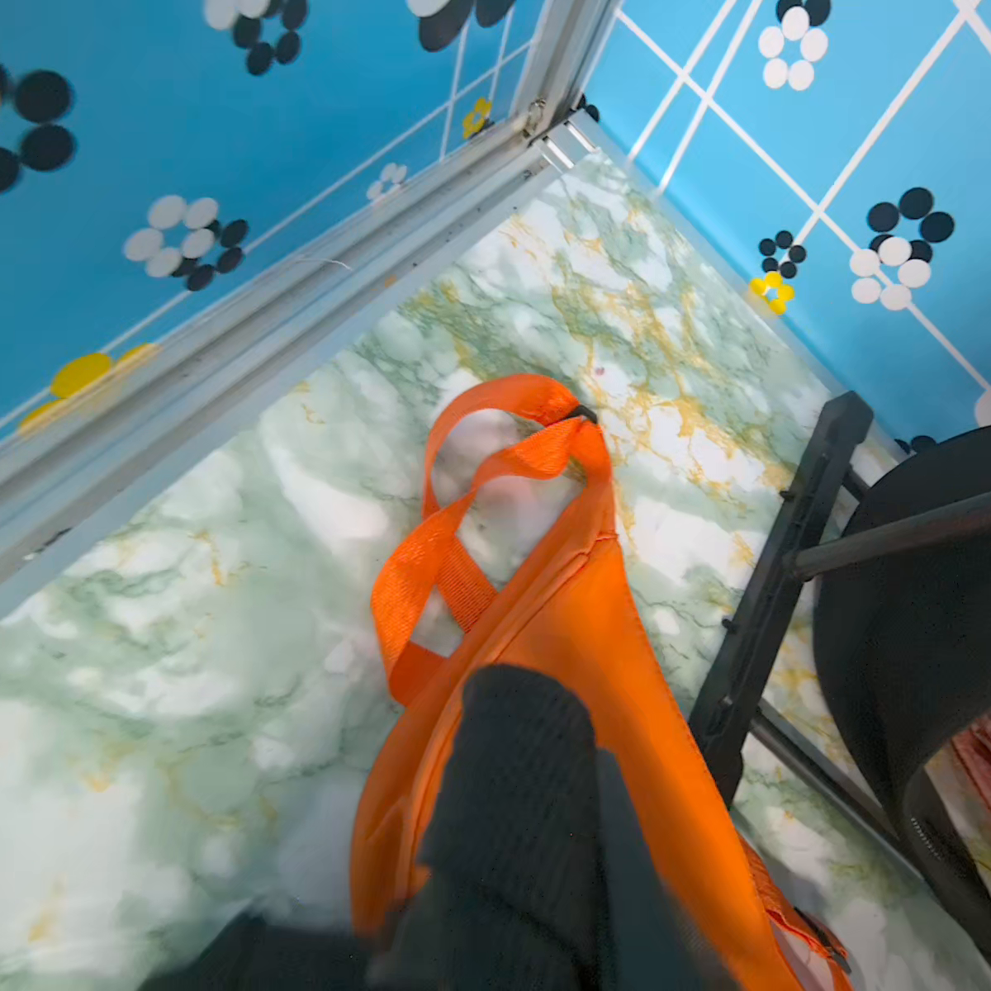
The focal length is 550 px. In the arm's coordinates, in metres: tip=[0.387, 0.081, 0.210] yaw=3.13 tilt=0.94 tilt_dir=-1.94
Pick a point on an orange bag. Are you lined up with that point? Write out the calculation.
Orange bag: at (576, 618)
Where the gripper would land, going straight down: (401, 736)
Gap right in the picture ≈ 0.075 m
Gap up in the picture ≈ 0.049 m
Picture right, in the arm's axes = (cos(yaw), sin(yaw)) = (cos(3.13), sin(3.13)) = (-1.000, 0.012)
Picture up, in the arm's axes = (-sin(yaw), cos(yaw)) = (-0.012, -1.000)
Move = gap right × picture right + gap up × picture up = 0.075 × (-1.000, 0.012) + 0.049 × (-0.012, -1.000) = (-0.076, -0.048) m
Target = tip + move = (0.387, 0.081) + (-0.076, -0.048) = (0.311, 0.033) m
Distance to move = √((-0.076)² + (-0.048)²) = 0.090 m
Lined up (within 0.02 m)? 0.090 ≥ 0.02, so no
